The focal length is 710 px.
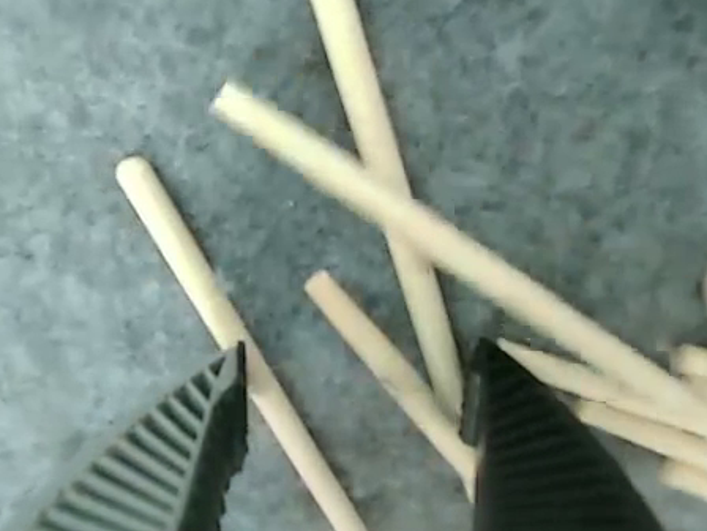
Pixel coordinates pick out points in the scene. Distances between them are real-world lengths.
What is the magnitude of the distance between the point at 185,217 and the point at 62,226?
19mm

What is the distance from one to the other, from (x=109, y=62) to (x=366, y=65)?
0.035m

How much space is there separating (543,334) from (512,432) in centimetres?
2.0

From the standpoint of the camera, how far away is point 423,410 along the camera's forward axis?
0.123 m

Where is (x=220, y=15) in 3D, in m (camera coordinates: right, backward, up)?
(-0.017, -0.092, 0.033)

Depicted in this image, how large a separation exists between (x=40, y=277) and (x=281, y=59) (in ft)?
0.165

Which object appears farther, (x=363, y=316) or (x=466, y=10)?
(x=363, y=316)

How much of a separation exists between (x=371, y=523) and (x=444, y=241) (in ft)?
0.194

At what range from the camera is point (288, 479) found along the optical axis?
128 mm

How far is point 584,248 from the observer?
4.38 inches

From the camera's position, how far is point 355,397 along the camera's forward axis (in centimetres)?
12.0

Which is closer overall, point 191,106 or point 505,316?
point 191,106

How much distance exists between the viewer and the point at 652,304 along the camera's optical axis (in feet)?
0.383

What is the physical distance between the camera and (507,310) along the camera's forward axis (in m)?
0.115

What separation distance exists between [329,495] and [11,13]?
9.3 centimetres

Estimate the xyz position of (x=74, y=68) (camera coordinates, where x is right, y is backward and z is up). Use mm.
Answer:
(-38, -94, 27)

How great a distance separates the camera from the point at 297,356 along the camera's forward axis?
0.380 feet

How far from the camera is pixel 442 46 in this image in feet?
0.314

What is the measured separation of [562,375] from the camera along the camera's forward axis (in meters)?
0.121

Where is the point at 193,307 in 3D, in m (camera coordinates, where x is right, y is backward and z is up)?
(-0.025, -0.111, -0.007)

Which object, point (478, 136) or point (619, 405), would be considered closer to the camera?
point (478, 136)
